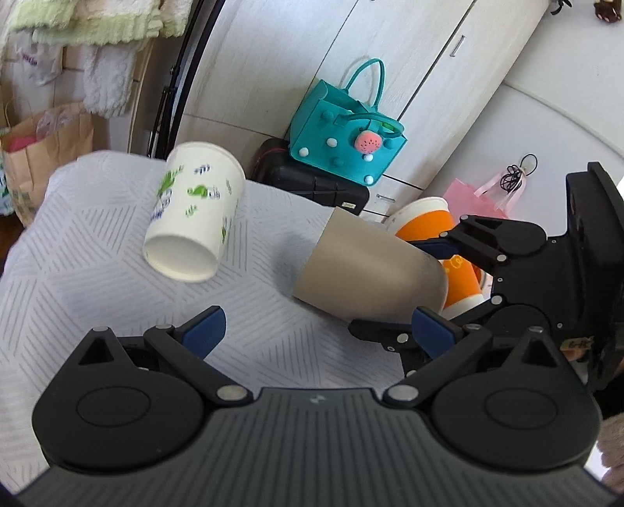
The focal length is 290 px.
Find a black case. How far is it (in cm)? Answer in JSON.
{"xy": [276, 169], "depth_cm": 77.6}
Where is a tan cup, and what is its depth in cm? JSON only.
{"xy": [360, 272], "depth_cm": 19.6}
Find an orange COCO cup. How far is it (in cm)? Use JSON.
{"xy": [423, 218], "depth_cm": 31.3}
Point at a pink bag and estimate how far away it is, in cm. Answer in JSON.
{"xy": [464, 199], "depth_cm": 97.0}
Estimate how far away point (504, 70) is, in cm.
86.0
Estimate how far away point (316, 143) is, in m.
0.76
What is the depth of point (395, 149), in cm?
80.0
